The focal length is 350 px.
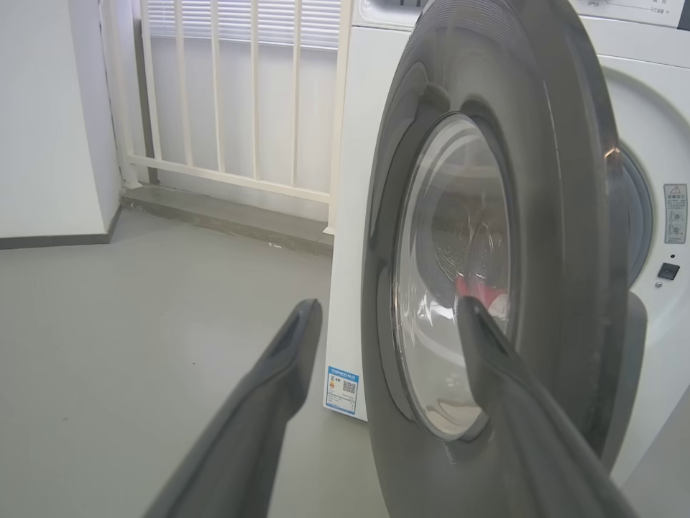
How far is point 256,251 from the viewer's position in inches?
61.30

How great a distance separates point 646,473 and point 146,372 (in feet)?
3.798

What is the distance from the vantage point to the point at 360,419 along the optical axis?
0.756 m

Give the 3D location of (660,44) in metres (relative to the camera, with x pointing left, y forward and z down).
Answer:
(-0.358, 0.352, -0.249)

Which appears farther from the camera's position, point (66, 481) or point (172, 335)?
point (172, 335)

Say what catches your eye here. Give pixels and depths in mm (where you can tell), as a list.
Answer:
- blue label [343, 389]: 715 mm
- white wall [7, 114]
- white railing [255, 94]: 1492 mm

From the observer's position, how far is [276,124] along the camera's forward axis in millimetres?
1520

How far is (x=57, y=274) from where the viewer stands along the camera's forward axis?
1.307 meters

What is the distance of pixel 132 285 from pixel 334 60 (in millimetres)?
1078

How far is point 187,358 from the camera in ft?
3.060

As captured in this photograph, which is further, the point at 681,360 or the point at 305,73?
the point at 305,73

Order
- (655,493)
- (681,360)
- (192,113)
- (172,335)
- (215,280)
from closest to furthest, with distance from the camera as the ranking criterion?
(681,360)
(655,493)
(172,335)
(215,280)
(192,113)

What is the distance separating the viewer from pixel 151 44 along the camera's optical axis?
1594 mm

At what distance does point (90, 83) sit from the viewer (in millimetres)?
1462

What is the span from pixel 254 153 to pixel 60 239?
33.69 inches

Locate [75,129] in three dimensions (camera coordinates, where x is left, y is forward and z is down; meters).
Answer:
(0.997, 1.410, -0.480)

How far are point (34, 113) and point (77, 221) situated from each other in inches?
16.04

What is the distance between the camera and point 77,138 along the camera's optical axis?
142.1 cm
